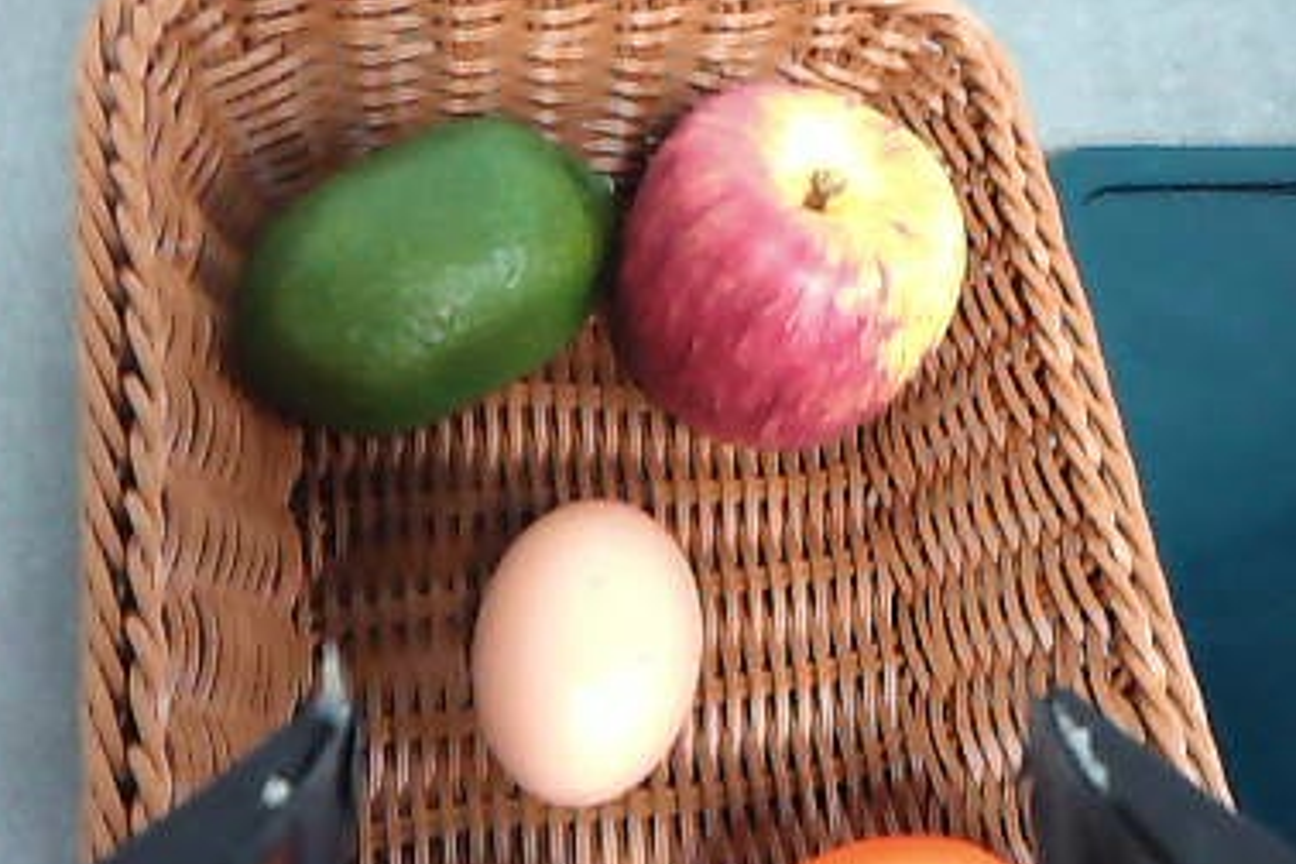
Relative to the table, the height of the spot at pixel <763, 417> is two inches.
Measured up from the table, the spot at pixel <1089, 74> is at zero inches.
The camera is thirteen inches above the table.
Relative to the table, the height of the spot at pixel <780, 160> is three inches.
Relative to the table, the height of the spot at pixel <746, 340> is three inches.
